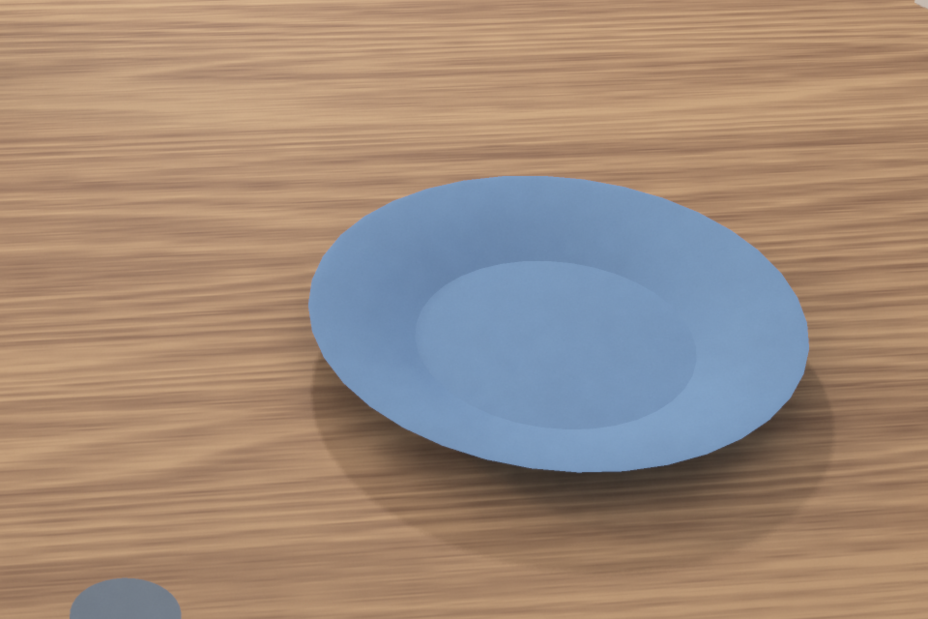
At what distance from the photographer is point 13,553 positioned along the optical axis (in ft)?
3.256

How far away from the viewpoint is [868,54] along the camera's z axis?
129.5cm

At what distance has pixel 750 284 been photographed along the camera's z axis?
1.125 meters

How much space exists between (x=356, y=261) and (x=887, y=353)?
0.199 m

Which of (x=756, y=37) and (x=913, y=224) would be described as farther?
(x=756, y=37)

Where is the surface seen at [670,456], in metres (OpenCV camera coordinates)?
(0.070, 0.050, 1.033)

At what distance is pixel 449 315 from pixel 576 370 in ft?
0.178

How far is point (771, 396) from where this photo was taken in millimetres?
1067

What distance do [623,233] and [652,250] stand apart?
14mm

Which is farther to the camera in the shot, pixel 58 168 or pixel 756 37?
pixel 756 37

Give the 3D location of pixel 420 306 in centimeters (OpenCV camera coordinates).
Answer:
(-1.6, -0.1, 111.4)

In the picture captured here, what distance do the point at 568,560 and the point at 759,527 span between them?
0.069m

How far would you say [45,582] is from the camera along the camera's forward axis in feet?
3.222

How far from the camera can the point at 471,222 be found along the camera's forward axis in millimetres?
1148

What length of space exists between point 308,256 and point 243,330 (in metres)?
0.054

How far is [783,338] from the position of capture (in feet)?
3.599

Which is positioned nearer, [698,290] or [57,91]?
[698,290]

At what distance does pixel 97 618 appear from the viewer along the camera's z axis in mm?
819

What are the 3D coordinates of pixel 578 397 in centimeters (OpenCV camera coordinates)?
(4.1, 3.1, 107.7)

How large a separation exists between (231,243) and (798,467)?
235mm

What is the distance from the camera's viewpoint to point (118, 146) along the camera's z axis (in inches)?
46.99
